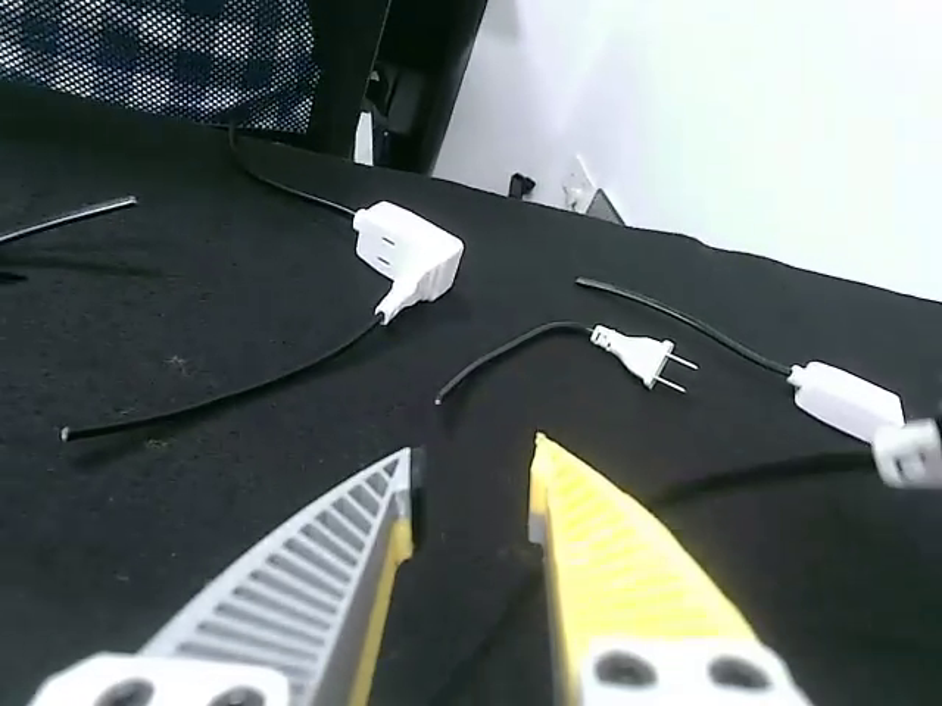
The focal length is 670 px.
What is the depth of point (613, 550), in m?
0.10
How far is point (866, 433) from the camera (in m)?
0.34
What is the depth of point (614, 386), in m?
0.31
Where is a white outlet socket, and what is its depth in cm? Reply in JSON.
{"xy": [580, 190], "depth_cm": 154.2}
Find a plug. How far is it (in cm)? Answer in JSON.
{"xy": [406, 249], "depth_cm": 30.6}
